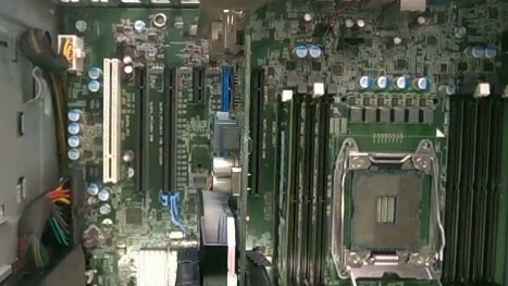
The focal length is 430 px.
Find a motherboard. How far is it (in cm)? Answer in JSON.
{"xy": [367, 110], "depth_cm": 30.2}
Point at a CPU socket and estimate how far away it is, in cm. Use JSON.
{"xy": [386, 202], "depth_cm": 30.8}
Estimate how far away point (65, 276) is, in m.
0.256
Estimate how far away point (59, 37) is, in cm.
28.1
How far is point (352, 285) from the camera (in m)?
0.310
